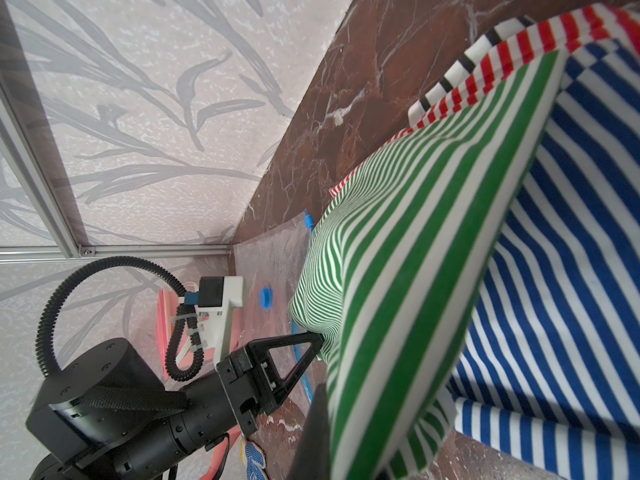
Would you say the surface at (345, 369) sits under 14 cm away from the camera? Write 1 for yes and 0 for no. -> 1
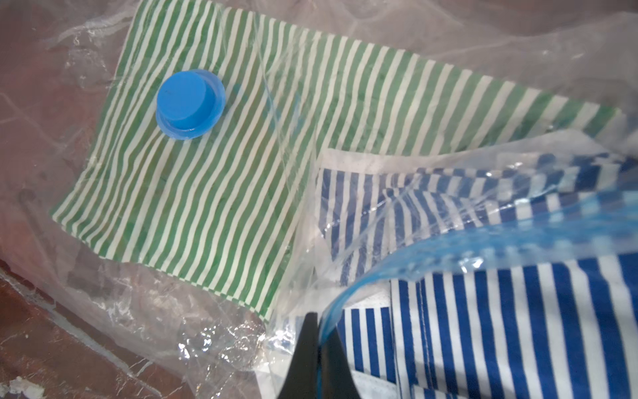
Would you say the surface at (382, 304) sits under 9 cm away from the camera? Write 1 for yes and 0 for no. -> 0
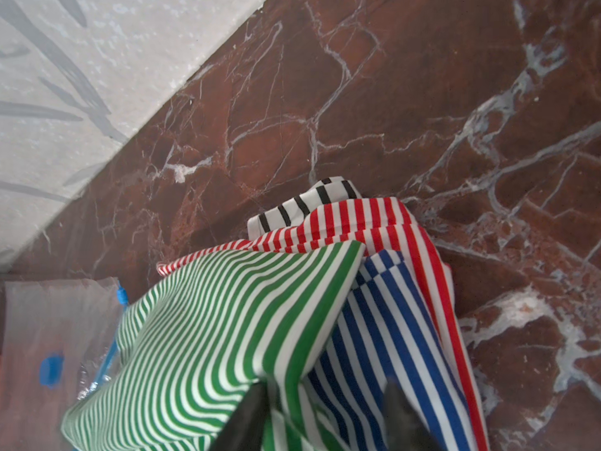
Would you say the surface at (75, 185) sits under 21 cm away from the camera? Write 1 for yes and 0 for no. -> 0
